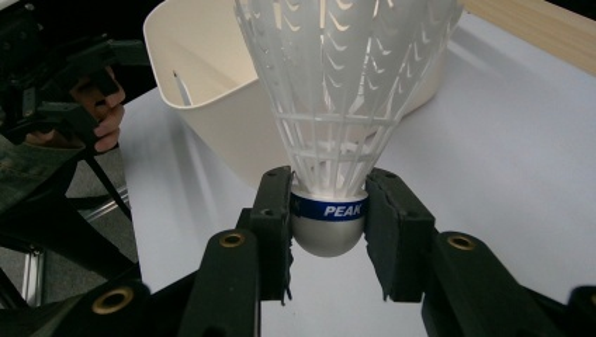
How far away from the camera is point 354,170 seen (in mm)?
76

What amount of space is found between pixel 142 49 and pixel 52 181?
0.656ft

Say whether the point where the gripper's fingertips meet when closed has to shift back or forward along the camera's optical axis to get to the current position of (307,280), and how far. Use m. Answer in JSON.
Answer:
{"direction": "forward", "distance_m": 0.163}

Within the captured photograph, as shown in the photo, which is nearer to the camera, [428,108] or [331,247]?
[331,247]

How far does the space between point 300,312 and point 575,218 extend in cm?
23.6

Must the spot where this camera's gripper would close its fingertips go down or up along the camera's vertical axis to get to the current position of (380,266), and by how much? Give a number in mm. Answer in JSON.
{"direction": "down", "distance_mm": 20}

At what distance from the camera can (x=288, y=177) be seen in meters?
0.092

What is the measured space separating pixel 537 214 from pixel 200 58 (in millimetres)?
373

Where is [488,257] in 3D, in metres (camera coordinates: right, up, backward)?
(0.039, -0.018, -0.061)

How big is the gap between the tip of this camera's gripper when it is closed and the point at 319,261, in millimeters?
187

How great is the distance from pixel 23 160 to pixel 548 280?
49.4cm

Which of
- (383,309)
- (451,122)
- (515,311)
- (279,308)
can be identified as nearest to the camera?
(515,311)

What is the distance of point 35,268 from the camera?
1200 millimetres

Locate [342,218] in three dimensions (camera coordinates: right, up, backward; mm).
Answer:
(12, -14, -82)

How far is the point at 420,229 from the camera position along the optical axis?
70mm

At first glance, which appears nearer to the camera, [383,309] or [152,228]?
[383,309]

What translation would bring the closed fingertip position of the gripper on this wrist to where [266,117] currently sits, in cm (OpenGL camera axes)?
(-3.3, 4.7, -12.8)

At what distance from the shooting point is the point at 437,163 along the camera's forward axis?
0.299 meters

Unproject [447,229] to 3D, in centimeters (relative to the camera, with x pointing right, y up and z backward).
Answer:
(13.0, -5.3, -26.4)

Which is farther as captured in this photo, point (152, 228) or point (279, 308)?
point (152, 228)

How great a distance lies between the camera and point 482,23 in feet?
1.239

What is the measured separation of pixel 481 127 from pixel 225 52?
0.979 ft

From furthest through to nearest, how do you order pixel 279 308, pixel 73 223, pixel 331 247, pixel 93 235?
pixel 93 235, pixel 73 223, pixel 279 308, pixel 331 247

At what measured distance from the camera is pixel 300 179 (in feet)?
0.271

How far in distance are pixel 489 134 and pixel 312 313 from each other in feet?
0.789

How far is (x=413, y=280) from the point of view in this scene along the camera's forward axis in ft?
0.242

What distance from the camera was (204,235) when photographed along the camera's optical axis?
32.7 cm
